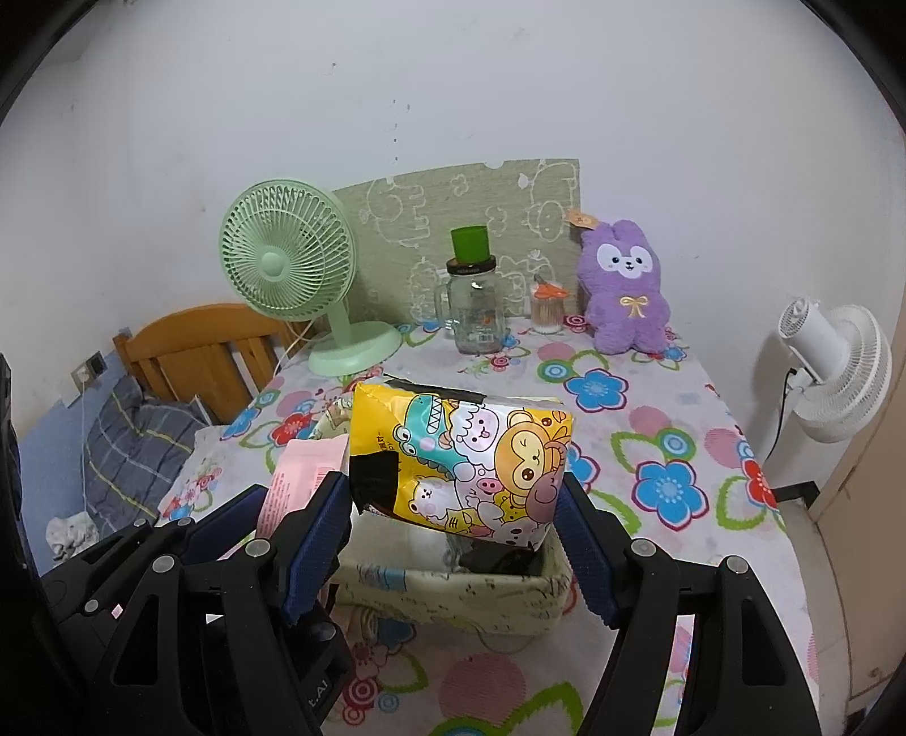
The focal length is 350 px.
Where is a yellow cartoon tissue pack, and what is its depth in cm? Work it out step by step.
Position in the image: (476, 466)
Endpoints: (349, 453), (562, 477)
Span in the image = sqrt((562 - 349)^2 + (477 - 453)^2) = 214 px
True span: about 7.1 cm
Distance = focal length * true span / span in the image = 350 * 7.1 / 214 = 11.6 cm
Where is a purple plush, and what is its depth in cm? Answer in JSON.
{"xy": [627, 312], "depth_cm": 44.9}
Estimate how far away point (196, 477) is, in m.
0.381
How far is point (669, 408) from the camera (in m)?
0.365
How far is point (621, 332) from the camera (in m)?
0.457
